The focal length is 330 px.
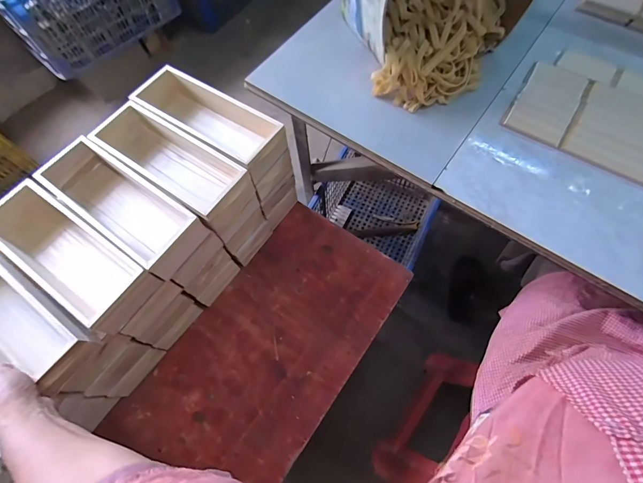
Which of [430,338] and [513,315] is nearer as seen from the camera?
[513,315]

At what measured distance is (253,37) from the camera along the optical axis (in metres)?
1.765

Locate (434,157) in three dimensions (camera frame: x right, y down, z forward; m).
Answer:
(0.183, -0.136, 0.534)

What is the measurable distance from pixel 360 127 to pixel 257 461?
1.977 ft

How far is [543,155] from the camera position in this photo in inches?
20.56

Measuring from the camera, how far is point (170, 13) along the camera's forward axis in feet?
4.687

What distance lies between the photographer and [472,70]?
57.7 cm

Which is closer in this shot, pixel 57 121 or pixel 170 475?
pixel 170 475

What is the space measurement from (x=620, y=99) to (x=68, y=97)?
6.419 ft

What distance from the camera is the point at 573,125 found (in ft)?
1.778

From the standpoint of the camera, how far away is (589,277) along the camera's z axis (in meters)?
0.456

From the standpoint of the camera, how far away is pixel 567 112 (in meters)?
0.553

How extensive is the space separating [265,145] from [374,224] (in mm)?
749

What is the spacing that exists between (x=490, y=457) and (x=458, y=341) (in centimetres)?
94.7

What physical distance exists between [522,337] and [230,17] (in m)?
1.907

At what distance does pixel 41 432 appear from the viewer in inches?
12.52

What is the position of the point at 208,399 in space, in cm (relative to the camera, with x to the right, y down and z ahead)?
(-21.2, 29.6, 62.0)

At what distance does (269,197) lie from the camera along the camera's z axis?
2.236 ft

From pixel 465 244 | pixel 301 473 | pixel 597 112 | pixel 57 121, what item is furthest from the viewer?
pixel 57 121

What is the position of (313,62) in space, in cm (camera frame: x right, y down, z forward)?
(-1.4, -33.0, 60.9)

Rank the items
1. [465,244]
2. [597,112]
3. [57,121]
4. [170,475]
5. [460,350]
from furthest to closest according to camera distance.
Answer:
[57,121], [465,244], [460,350], [597,112], [170,475]

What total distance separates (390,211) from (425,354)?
1.729ft

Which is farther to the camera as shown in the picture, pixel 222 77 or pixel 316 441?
pixel 222 77
